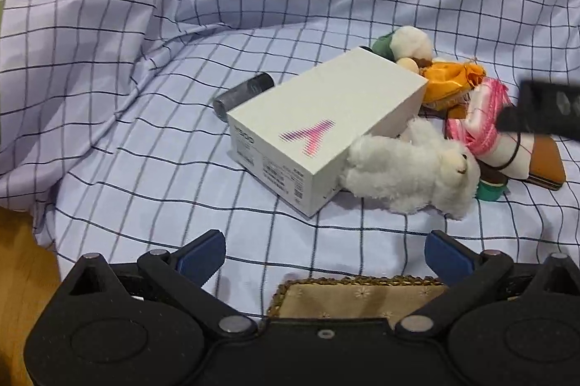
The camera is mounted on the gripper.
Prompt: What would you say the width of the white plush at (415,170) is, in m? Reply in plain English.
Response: The physical width of the white plush at (415,170) comes out to 0.073m.

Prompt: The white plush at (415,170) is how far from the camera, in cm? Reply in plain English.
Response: The white plush at (415,170) is at a depth of 21.8cm.

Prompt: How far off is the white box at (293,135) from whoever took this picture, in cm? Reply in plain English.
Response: The white box at (293,135) is at a depth of 21.9cm.

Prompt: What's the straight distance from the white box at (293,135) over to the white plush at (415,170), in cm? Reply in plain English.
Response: The distance separating the white box at (293,135) and the white plush at (415,170) is roughly 9.1cm.

